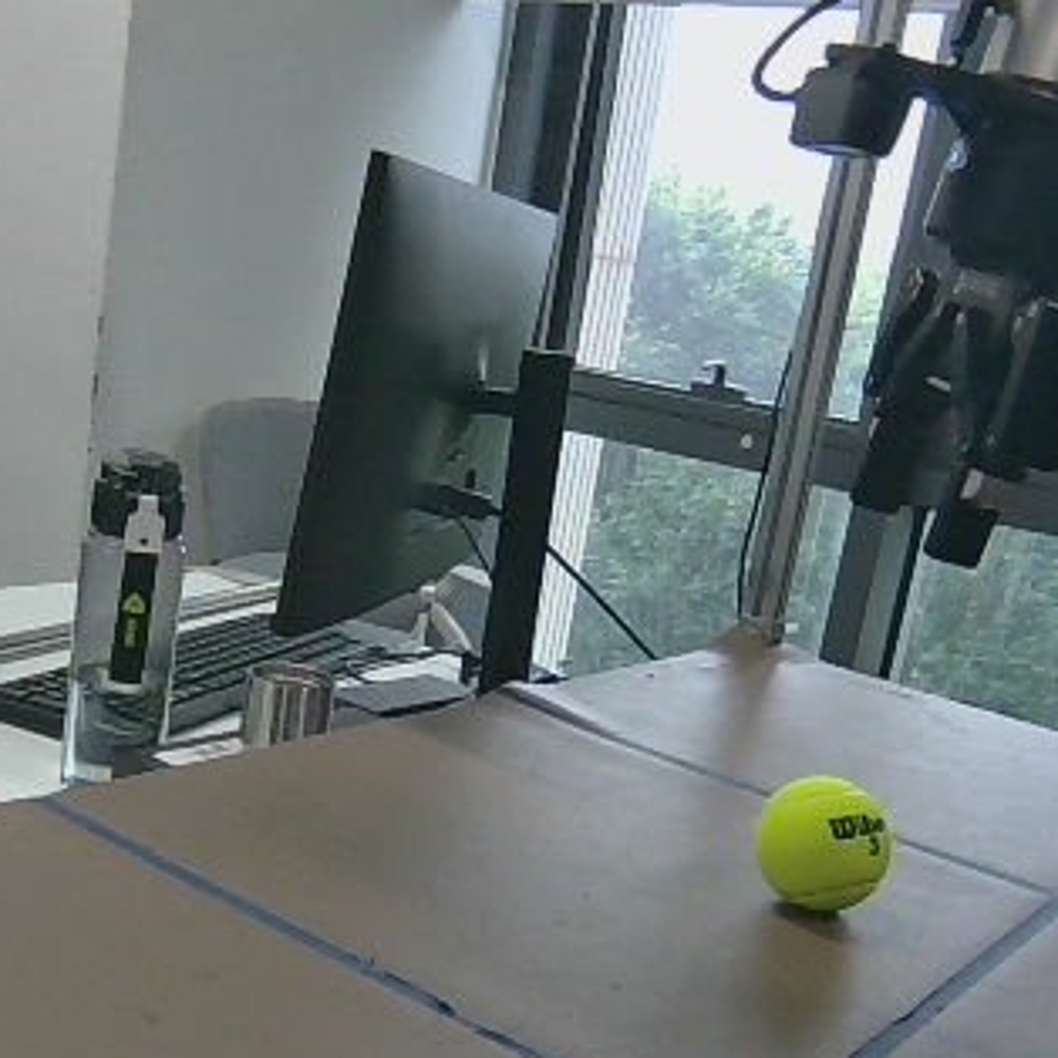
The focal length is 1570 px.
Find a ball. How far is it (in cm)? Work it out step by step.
Position in the image: (823, 844)
Endpoints: (774, 795), (872, 892)
Span in pixels = √((872 − 774)² + (892 − 795)²) = 138 px
Real span ≈ 6.7 cm
Distance = focal length × real span / span in pixels = 1570 × 6.7 / 138 = 76.2 cm
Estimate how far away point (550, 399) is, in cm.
120.5
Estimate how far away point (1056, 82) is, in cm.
55.5
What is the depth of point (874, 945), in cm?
76.5
